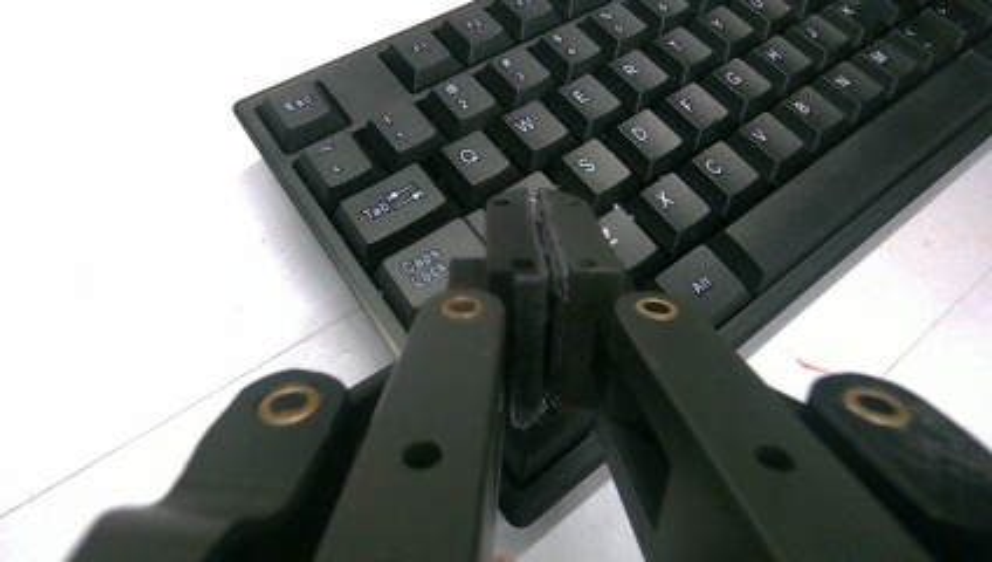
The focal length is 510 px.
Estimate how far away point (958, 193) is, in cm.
15.7
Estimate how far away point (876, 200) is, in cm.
13.5
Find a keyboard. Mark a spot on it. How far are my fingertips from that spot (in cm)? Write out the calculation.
Where the fingertips would meet: at (518, 258), depth ≈ 10.8 cm
Keyboard: at (749, 122), depth ≈ 13.8 cm
Ahead = object depth − fingertip depth = 13.8 − 10.8 = 3.0 cm
Right of the fingertips ≈ 6.4 cm
Down from the fingertips ≈ -3.9 cm
Straight-line distance = √(ahead² + right² + down²) = √(3.0² + 6.4² + (-3.9)²) = 8.1 cm
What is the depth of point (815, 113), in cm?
14.1
